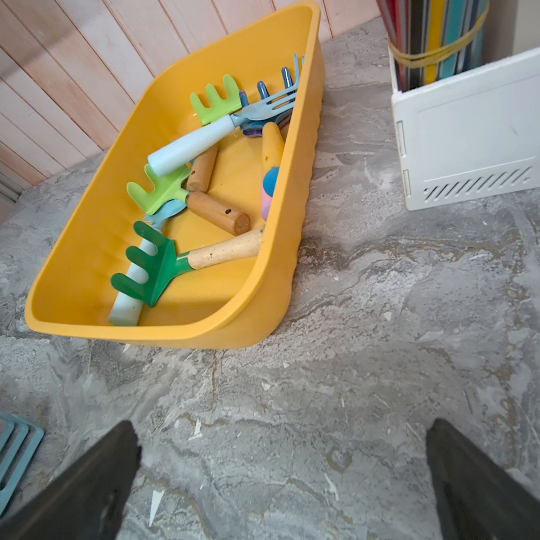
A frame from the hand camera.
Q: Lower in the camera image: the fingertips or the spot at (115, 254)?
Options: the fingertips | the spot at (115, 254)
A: the fingertips
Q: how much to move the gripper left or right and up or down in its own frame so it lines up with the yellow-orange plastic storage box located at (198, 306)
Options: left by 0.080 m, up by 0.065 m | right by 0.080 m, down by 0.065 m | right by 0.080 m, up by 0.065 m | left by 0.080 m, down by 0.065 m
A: left by 0.080 m, down by 0.065 m
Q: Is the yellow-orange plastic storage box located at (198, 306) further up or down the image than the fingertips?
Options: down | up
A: up
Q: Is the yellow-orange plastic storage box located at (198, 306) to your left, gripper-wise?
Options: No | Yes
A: Yes
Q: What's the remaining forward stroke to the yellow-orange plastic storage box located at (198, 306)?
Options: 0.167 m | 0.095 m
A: 0.167 m
